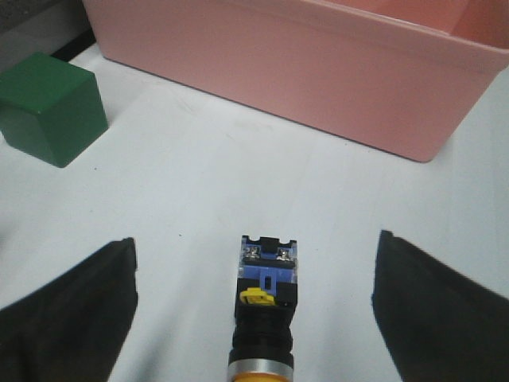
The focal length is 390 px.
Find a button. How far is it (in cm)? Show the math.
Pixel: (264, 311)
Endpoints: (235, 308), (294, 312)
Span in the image = sqrt((294 - 235)^2 + (312 - 308)^2) = 59 px
True span: about 2.8 cm
Distance from the camera = focal length * true span / span in the image = 390 * 2.8 / 59 = 18.5 cm
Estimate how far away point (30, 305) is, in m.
0.07
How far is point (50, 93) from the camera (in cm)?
23.0
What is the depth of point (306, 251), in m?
0.23
